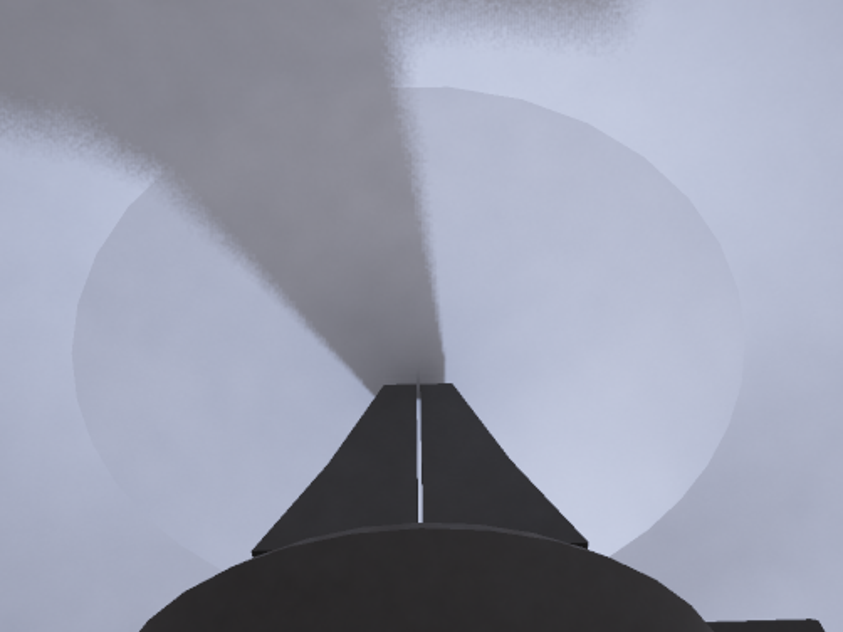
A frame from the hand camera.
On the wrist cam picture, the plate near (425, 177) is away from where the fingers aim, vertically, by 4.5 cm up.
